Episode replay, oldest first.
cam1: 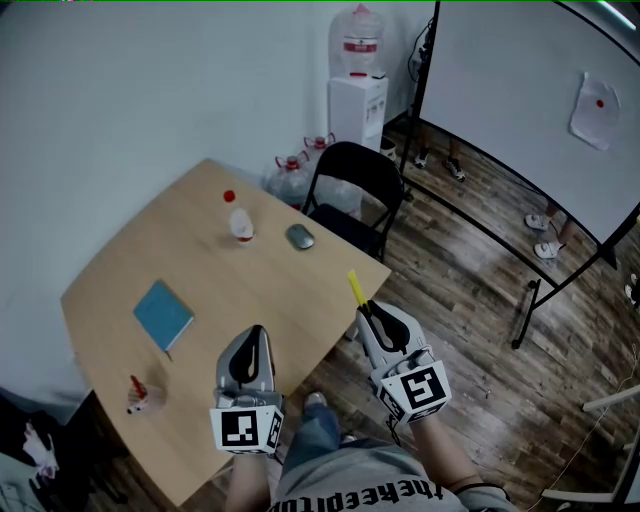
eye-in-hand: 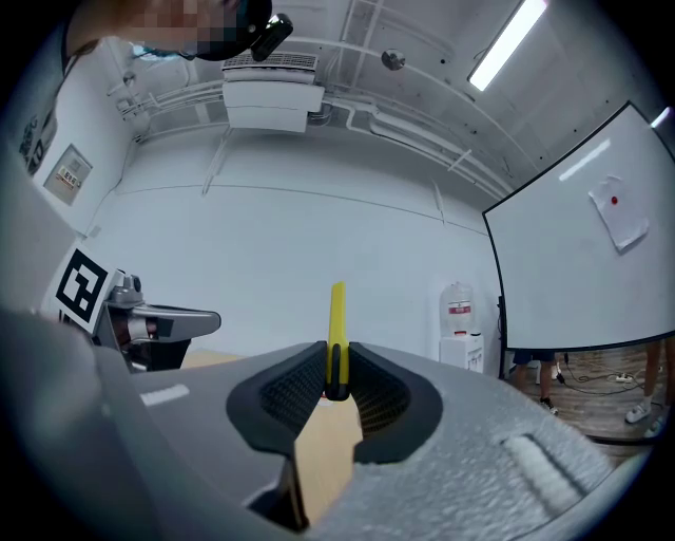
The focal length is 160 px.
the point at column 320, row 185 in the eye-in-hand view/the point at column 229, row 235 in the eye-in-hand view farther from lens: the point at column 320, row 185 in the eye-in-hand view
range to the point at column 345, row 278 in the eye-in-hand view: 119.1 cm
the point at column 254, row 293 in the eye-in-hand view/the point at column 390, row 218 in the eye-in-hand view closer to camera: the point at column 254, row 293 in the eye-in-hand view
